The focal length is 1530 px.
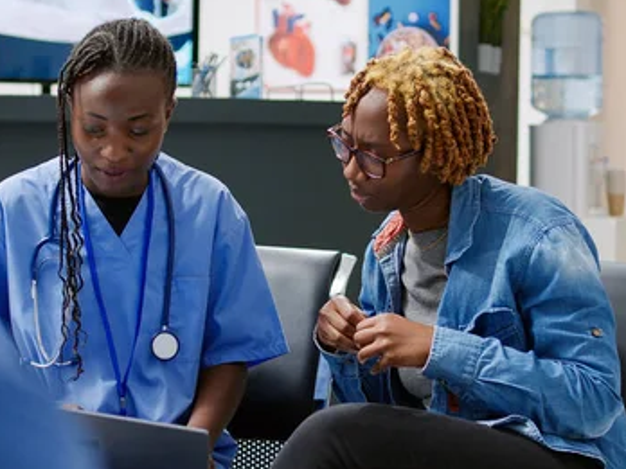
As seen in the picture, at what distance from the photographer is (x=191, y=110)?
158 inches

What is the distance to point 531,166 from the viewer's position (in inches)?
265

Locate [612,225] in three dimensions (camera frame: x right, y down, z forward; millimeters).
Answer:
(1352, -40, 6945)

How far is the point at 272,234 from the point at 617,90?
18.9 feet

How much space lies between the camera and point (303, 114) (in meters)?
4.06

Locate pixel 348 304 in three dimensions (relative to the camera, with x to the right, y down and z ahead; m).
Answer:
(0.05, 0.10, 2.15)

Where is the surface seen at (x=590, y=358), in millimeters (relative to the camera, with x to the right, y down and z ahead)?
(379, 169, 2096)

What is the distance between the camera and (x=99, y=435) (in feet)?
5.99

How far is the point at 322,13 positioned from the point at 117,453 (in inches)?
200

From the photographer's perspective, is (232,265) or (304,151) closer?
(232,265)

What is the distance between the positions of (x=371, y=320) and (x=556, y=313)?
255 millimetres

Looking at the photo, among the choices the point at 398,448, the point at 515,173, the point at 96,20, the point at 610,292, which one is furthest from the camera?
the point at 96,20

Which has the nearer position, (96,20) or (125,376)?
(125,376)

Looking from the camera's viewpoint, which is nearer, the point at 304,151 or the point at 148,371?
the point at 148,371

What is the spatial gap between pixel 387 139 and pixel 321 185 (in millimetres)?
1887

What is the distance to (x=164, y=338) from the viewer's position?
7.01ft

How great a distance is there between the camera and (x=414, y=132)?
86.7 inches

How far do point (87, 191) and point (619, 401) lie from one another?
82 centimetres

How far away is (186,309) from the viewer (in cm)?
217

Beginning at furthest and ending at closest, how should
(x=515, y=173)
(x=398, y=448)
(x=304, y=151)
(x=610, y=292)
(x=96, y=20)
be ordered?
(x=96, y=20), (x=515, y=173), (x=304, y=151), (x=610, y=292), (x=398, y=448)

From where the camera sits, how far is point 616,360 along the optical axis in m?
2.14

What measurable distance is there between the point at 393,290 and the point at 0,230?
58cm

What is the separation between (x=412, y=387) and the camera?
224 centimetres
